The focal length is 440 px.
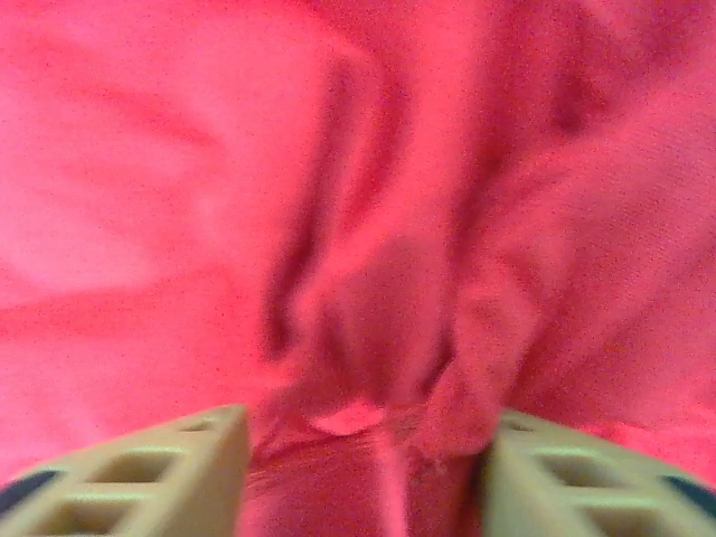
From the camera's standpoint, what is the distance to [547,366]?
81 mm

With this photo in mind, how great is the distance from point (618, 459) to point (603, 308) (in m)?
0.03

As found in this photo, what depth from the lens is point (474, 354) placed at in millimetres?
73

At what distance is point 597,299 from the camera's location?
7.7cm

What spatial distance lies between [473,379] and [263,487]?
0.05 meters

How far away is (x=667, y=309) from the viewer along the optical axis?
0.08 metres

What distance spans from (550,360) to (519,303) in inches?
0.64

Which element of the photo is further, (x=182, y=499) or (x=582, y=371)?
(x=582, y=371)

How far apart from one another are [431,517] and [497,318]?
0.04 m

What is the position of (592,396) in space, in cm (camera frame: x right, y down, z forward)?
(4.6, 2.5, 8.5)

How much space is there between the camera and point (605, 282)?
76mm

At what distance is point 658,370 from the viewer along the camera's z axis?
3.24 inches

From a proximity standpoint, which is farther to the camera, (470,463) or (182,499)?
(470,463)

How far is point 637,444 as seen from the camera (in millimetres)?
89

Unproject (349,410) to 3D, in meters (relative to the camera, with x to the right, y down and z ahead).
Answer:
(-0.001, 0.029, 0.090)

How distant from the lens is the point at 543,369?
0.268ft
